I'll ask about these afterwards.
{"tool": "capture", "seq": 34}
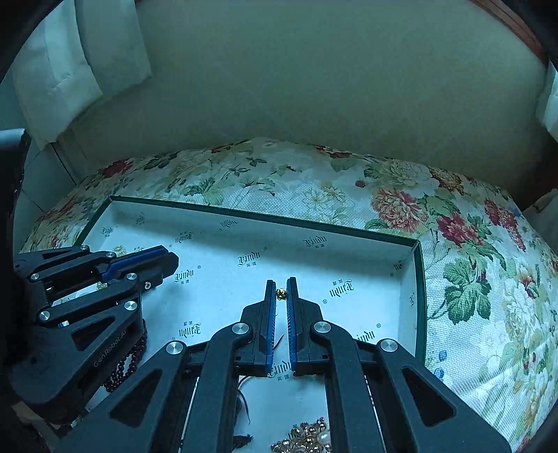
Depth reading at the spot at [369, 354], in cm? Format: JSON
{"estimate_cm": 6.4}
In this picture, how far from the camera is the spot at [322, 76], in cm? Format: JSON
{"estimate_cm": 26.7}
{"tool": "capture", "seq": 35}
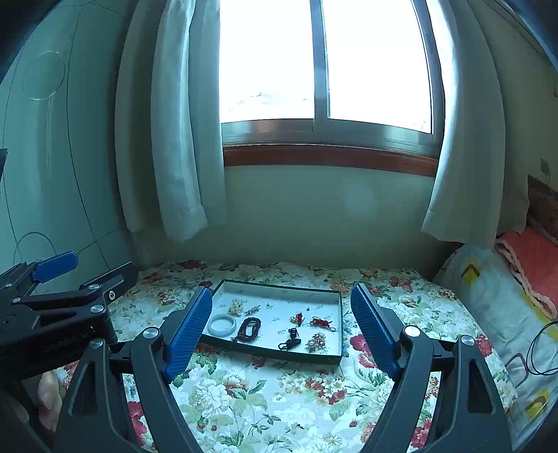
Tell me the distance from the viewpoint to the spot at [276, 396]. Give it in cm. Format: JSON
{"estimate_cm": 30.5}
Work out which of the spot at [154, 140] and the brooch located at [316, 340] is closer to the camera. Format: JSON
{"estimate": "brooch located at [316, 340]"}
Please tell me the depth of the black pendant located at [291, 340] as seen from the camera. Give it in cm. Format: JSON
{"estimate_cm": 42.1}
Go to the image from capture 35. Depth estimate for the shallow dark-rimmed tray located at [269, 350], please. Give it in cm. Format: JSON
{"estimate_cm": 37.7}
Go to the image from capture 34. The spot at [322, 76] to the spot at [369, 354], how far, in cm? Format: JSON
{"estimate_cm": 35.9}
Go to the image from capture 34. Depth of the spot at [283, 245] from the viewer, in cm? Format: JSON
{"estimate_cm": 17.5}
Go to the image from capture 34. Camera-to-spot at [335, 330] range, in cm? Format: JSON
{"estimate_cm": 7.2}
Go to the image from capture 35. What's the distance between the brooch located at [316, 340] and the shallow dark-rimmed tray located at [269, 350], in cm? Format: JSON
{"estimate_cm": 11.2}
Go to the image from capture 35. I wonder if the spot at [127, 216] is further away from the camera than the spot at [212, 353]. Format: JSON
{"estimate": true}
